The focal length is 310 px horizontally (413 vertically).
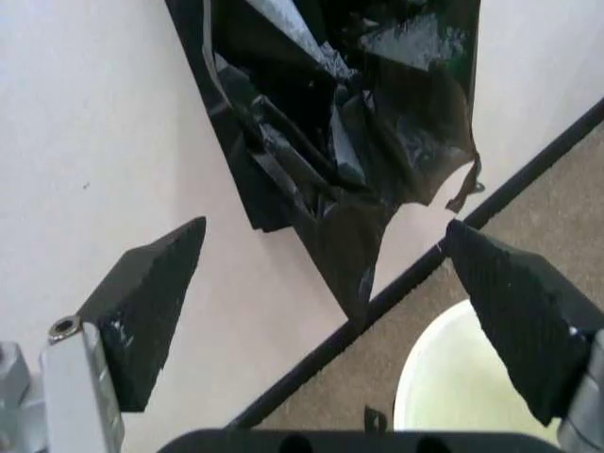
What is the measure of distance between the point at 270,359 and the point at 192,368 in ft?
0.487

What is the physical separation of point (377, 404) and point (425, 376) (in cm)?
27.0

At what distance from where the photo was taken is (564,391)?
74 millimetres

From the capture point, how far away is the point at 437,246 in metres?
0.700

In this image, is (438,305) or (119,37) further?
(438,305)

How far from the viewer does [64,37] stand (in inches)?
11.27

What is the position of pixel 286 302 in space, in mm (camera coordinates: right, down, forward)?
(-29, 102, 557)

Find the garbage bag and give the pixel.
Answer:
(377, 113)

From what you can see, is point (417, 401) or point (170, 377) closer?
point (417, 401)

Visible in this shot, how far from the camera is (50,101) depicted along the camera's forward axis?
29.9cm

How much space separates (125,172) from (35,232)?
107mm

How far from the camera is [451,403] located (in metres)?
0.404

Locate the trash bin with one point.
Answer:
[415,377]

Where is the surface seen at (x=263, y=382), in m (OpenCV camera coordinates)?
(-0.078, 0.234, 0.613)

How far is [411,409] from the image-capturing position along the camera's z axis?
0.344 metres

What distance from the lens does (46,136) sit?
308mm

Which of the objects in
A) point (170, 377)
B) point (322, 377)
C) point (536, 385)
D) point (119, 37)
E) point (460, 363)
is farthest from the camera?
point (322, 377)

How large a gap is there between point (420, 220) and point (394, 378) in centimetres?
25.1

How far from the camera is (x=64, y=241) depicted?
1.153 ft
